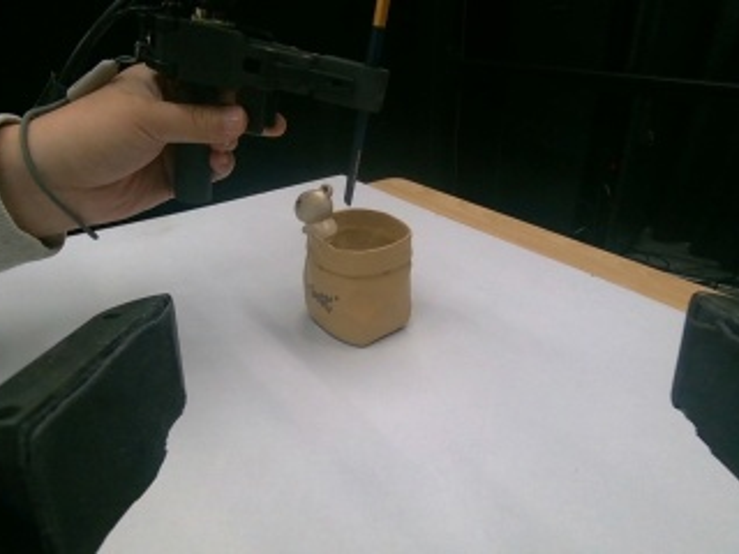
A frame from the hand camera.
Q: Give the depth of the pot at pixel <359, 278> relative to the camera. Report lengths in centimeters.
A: It's about 33.5 cm away.
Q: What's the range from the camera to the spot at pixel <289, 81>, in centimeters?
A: Roughly 27.9 cm from the viewpoint.
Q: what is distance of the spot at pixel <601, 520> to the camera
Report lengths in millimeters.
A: I'd say 237 mm.
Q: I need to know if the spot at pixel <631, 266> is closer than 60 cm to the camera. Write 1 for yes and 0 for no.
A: 1
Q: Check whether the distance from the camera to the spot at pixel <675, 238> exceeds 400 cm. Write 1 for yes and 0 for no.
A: 0
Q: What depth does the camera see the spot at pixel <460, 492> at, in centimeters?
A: The camera is 25.2 cm from the spot at pixel <460, 492>.
